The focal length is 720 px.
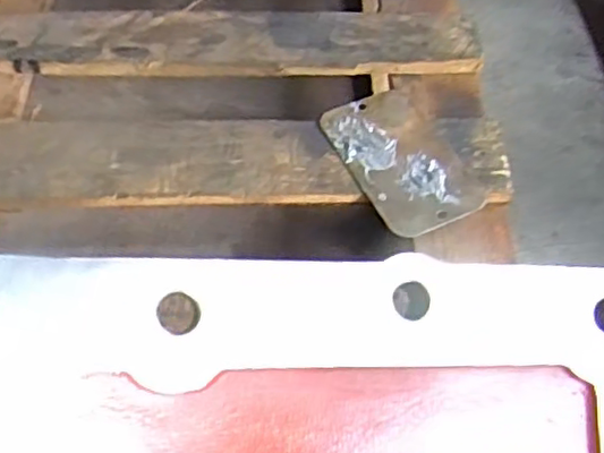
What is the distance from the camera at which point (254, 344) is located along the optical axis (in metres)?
0.194

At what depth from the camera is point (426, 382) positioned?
0.206 metres

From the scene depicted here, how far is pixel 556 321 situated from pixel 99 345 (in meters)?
0.132

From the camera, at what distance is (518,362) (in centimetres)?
21.3

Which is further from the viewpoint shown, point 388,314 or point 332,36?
point 332,36

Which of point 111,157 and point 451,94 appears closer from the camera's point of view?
point 111,157

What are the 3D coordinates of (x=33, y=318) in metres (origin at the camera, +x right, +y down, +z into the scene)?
(-0.066, 0.023, 0.182)

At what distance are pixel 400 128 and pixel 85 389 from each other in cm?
41.0

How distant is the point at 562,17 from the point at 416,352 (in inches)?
28.44

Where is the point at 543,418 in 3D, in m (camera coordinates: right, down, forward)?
(0.072, 0.057, 0.213)

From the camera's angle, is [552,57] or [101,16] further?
[552,57]

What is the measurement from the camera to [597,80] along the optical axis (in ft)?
2.490

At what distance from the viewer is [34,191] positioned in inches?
20.57

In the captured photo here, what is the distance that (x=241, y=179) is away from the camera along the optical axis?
532 mm

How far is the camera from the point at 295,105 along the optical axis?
2.418 feet

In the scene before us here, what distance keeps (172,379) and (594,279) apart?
0.422 ft

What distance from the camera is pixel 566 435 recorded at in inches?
8.32

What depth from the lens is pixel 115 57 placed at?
610mm

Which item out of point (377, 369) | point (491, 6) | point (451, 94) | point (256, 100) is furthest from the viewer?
point (491, 6)

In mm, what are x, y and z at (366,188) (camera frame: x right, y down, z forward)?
(47, -28, 526)

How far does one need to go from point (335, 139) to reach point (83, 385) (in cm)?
39.1

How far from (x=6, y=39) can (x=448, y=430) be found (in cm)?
54.9

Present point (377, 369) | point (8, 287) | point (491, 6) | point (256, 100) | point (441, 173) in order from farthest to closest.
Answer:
point (491, 6)
point (256, 100)
point (441, 173)
point (377, 369)
point (8, 287)
